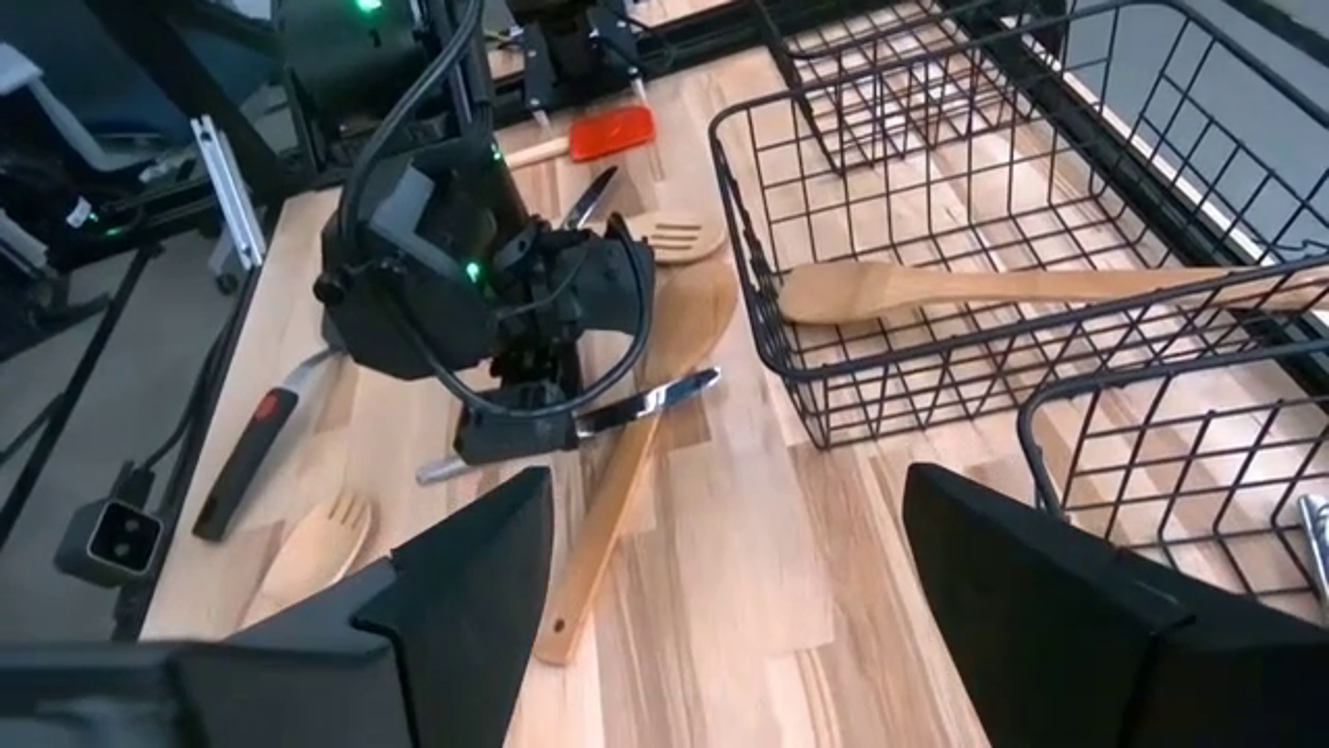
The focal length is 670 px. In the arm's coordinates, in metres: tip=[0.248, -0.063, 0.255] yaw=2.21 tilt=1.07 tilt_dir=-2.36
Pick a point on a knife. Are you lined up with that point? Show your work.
Knife: at (663, 395)
Where the gripper would land if lowered straight down: below the picture
Gap right in the picture ≈ -0.085 m
Gap up in the picture ≈ 0.219 m
Picture right, in the arm's axes = (cos(yaw), sin(yaw)) = (cos(2.21), sin(2.21)) = (-0.597, 0.803)
Picture up, in the arm's axes = (-sin(yaw), cos(yaw)) = (-0.803, -0.597)
Move = gap right × picture right + gap up × picture up = -0.085 × (-0.597, 0.803) + 0.219 × (-0.803, -0.597) = (-0.125, -0.199) m
Target = tip + move = (0.248, -0.063) + (-0.125, -0.199) = (0.123, -0.262) m
Length of the move = √((-0.125)² + (-0.199)²) = 0.235 m
Lined up (within 0.02 m)? 0.235 ≥ 0.02, so no
